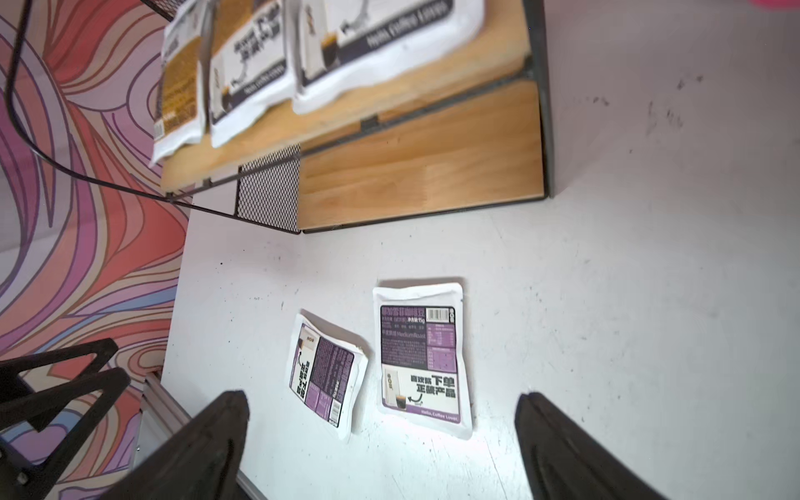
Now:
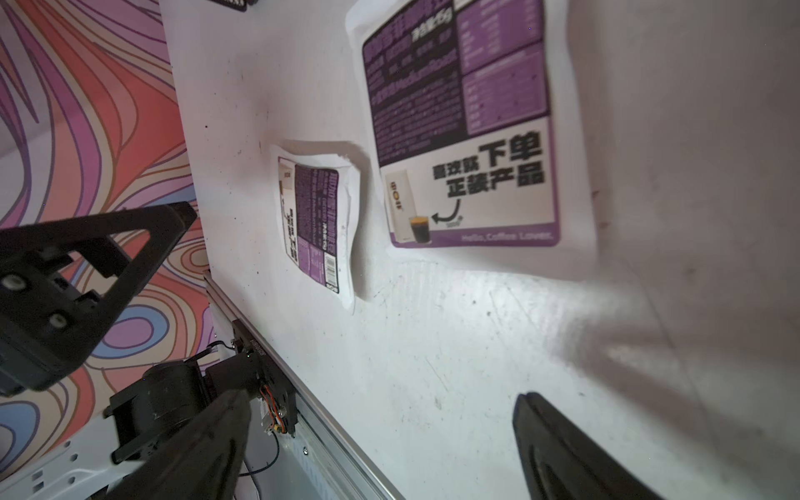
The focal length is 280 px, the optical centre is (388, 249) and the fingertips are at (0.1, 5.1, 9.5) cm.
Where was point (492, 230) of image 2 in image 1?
[435, 411]
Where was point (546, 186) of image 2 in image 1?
[456, 399]
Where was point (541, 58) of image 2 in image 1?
[454, 354]
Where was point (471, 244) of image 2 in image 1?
[425, 415]
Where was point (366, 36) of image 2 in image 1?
[384, 303]
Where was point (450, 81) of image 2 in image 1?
[422, 345]
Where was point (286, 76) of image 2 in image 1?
[321, 280]
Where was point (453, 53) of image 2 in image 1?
[424, 335]
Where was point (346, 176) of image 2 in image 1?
[359, 359]
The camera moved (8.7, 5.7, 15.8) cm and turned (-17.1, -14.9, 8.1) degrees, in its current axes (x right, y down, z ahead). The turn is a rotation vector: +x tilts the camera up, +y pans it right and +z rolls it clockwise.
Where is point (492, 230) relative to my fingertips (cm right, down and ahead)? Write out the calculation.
Same point in image 1: (435, 411)
Lens distortion: small, but non-square pixels can throw off triangulation
Estimated depth ≈ 11.5 cm
Right of the camera = (x − centre x) × depth ÷ focal length = (492 − 388) × 11.5 ÷ 280 = 4.3 cm
Down from the camera = (y − centre y) × depth ÷ focal length = (230 − 249) × 11.5 ÷ 280 = -0.8 cm
From the fingertips = (right, down, depth) − fingertips = (4.3, -0.8, 11.5) − (0.1, 5.1, 9.5) = (4.2, -5.9, 2.0) cm
Is that point where the fingertips would close? no
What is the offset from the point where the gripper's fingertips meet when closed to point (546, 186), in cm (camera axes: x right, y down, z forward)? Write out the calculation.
Same point in image 1: (456, 399)
Lens distortion: small, but non-square pixels can throw off triangulation
Estimated depth ≈ 9.8 cm
Right of the camera = (x − centre x) × depth ÷ focal length = (546 − 388) × 9.8 ÷ 280 = 5.5 cm
Down from the camera = (y − centre y) × depth ÷ focal length = (186 − 249) × 9.8 ÷ 280 = -2.2 cm
From the fingertips = (right, down, depth) − fingertips = (5.5, -2.2, 9.8) − (0.1, 5.1, 9.5) = (5.4, -7.3, 0.3) cm
Is that point where the fingertips would close? no
